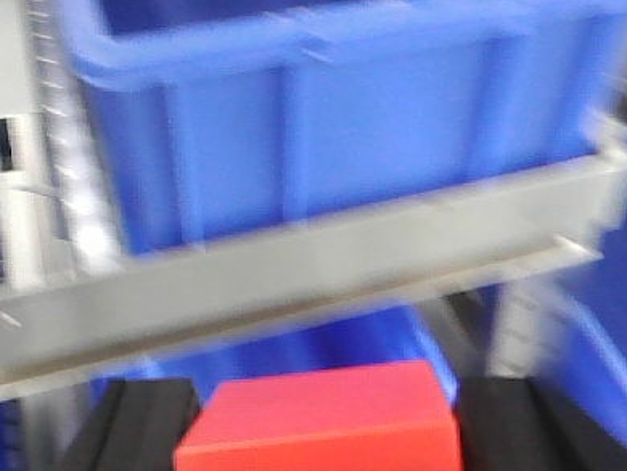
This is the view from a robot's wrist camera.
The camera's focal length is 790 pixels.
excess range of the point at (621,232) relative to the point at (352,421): 1.11 meters
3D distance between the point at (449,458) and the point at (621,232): 1.20 meters
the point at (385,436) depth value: 0.10 meters
